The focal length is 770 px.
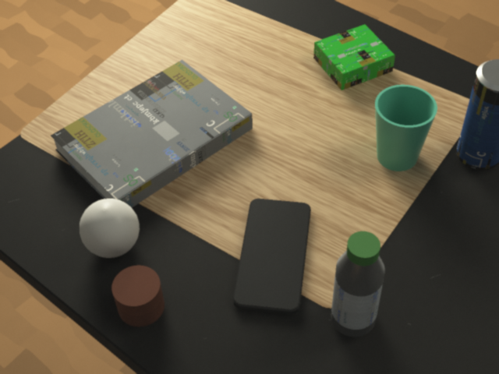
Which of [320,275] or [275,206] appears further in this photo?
[275,206]

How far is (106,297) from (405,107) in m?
0.41

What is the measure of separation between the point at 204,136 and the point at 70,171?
0.557 feet

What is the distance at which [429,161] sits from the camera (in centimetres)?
93.1

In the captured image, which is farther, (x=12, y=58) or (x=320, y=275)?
(x=12, y=58)

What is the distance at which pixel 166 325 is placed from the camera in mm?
795

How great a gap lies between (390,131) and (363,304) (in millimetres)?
226

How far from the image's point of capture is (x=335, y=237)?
0.86m

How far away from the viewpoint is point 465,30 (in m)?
2.37

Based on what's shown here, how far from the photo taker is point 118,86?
3.391 ft

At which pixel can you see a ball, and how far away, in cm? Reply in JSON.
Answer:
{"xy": [109, 227], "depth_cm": 80.7}

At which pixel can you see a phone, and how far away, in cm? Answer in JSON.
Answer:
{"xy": [273, 256], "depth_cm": 83.7}

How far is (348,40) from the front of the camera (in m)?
1.04

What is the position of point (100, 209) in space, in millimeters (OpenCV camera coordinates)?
(-159, 24, 814)

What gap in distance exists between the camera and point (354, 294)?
0.72m

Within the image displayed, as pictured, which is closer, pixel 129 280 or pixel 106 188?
pixel 129 280

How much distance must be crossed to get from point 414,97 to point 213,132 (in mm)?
244

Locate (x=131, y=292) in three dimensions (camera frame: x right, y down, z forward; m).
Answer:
(-0.119, 0.107, 0.775)

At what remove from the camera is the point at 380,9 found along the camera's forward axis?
96.37 inches
